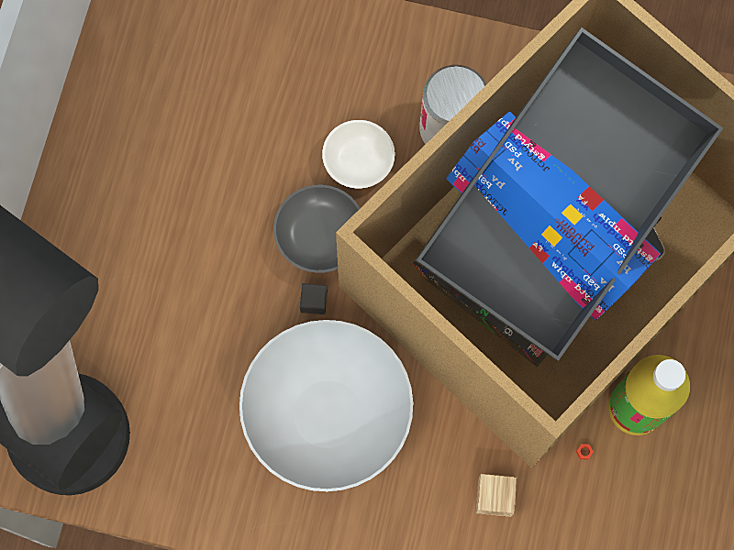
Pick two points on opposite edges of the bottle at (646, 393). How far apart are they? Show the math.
Actual size: about 6.2 cm
Endpoints: (627, 374), (670, 416)
Size in pixels = sqrt((670 - 627)^2 + (416 - 374)^2) = 60 px
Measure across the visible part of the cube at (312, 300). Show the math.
Actual size: about 3.2 cm
Endpoints: (312, 312), (314, 284)
Size in pixels = sqrt((314 - 312)^2 + (312 - 284)^2) = 28 px
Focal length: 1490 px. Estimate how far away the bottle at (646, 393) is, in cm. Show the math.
Depth = focal length * actual size / size in pixels = 1490 * 6.2 / 60 = 154.0 cm
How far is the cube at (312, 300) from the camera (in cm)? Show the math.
Depth = focal length * actual size / size in pixels = 1490 * 3.2 / 28 = 170.3 cm
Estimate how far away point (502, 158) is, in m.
1.505
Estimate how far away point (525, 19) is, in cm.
254.8
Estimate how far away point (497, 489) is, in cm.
161.3
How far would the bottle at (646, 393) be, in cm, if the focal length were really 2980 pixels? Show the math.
Depth = focal length * actual size / size in pixels = 2980 * 6.2 / 60 = 307.9 cm
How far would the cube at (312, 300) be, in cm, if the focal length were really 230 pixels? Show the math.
Depth = focal length * actual size / size in pixels = 230 * 3.2 / 28 = 26.3 cm
